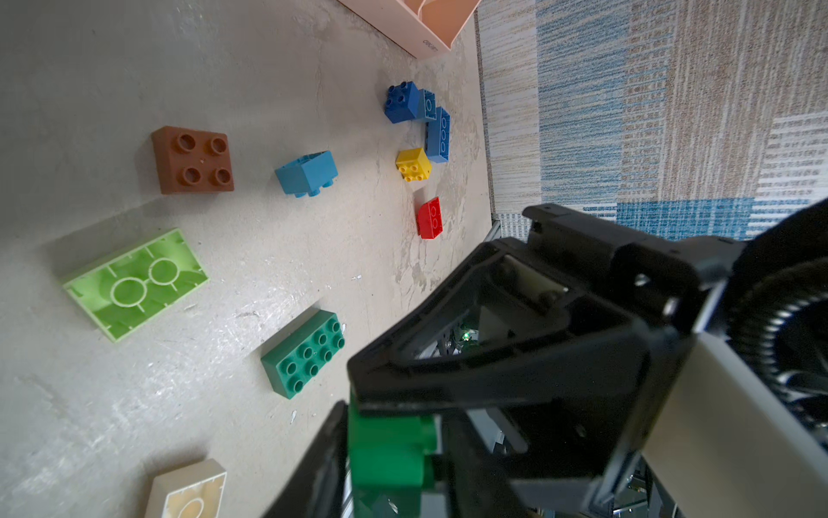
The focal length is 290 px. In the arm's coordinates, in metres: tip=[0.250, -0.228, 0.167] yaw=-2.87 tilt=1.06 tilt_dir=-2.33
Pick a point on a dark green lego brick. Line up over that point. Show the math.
Dark green lego brick: pixel (389, 447)
Where the gripper would land: (201, 342)
Error right in the picture ≈ -0.016 m (as if seen from straight overhead; perspective puts the point's pixel right of the landing spot)
Error up in the picture ≈ 0.000 m
Picture right, in the arm's axes = (cos(yaw), sin(yaw)) = (cos(-2.87), sin(-2.87)) = (-0.963, -0.268)
Picture up, in the arm's axes = (-sin(yaw), cos(yaw)) = (0.268, -0.963)
Move = error right * picture right + error up * picture up = -0.016 * (-0.963, -0.268) + 0.000 * (0.268, -0.963) = (0.015, 0.004) m
New position = tip + move = (0.250, -0.228) + (0.015, 0.004) = (0.265, -0.224) m
Length of the move = sqrt(0.015^2 + 0.004^2) = 0.016 m
Already lined up (within 0.02 m)? 0.016 < 0.02, so yes
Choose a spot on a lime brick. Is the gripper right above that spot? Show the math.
Lime brick: pixel (134, 283)
Where the gripper would land: (201, 342)
Error right in the picture ≈ -0.034 m
Error up in the picture ≈ 0.037 m
Picture right, in the arm's axes = (cos(yaw), sin(yaw)) = (cos(-2.87), sin(-2.87)) = (-0.963, -0.268)
Picture up, in the arm's axes = (-sin(yaw), cos(yaw)) = (0.268, -0.963)
Move = error right * picture right + error up * picture up = -0.034 * (-0.963, -0.268) + 0.037 * (0.268, -0.963) = (0.043, -0.027) m
New position = tip + move = (0.250, -0.228) + (0.043, -0.027) = (0.293, -0.255) m
Length of the move = sqrt(0.043^2 + (-0.027)^2) = 0.051 m
Lined up (within 0.02 m)? 0.051 >= 0.02, so no
